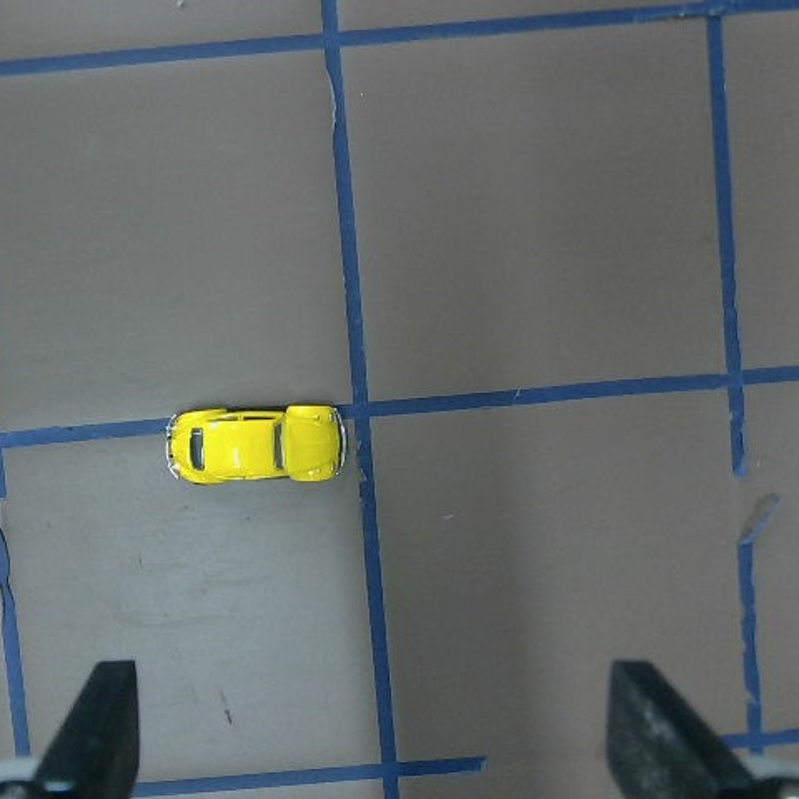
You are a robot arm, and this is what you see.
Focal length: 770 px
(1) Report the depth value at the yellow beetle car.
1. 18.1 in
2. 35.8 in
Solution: 1
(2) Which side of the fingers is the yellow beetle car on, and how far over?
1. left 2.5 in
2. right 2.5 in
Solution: 1
